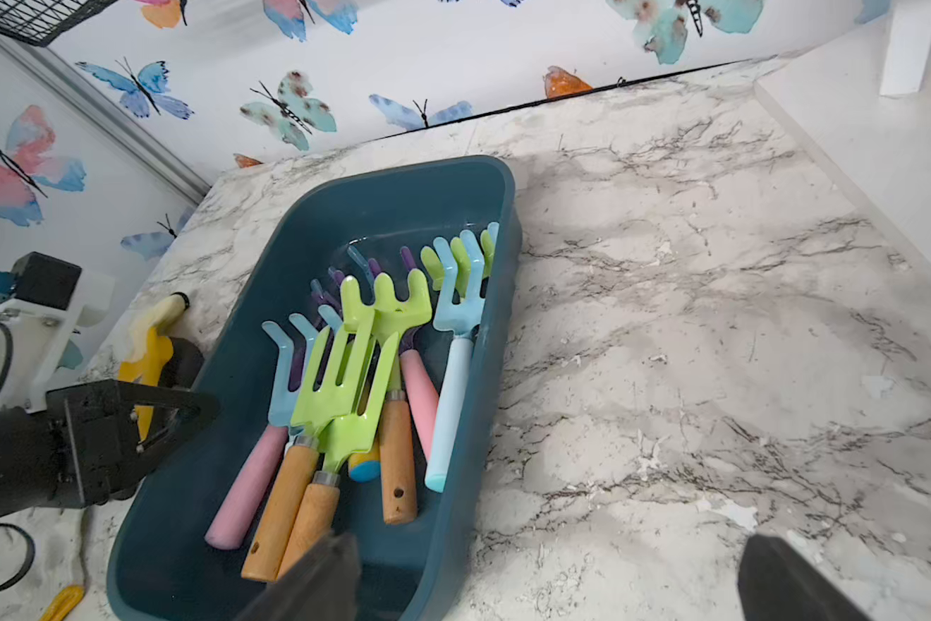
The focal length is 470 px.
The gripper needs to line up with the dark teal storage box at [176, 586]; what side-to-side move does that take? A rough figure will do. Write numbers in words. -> twenty-four centimetres to the left
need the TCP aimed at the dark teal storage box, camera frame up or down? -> down
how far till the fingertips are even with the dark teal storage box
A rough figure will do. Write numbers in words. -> fourteen centimetres
